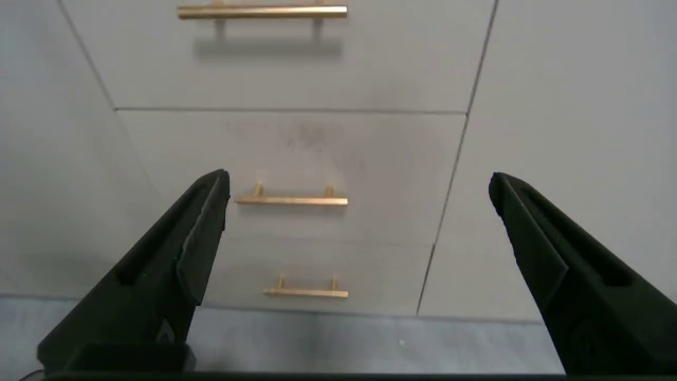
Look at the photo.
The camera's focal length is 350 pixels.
The additional distance from the camera to the point at [135, 160], beyond the point at [498, 89], is 8.4 cm.
The point at [383, 248] is at a depth of 58.5 cm.
As far as I can tell, the point at [22, 30] is 34.2 cm from the camera.
Between the point at [659, 187] and the point at [254, 78], the more distant from the lens is the point at [659, 187].
The distance between the lens and the point at [506, 122] is 40.2 cm.
A string stretched from the point at [22, 30] to the point at [135, 160] would measure 17.1 cm.
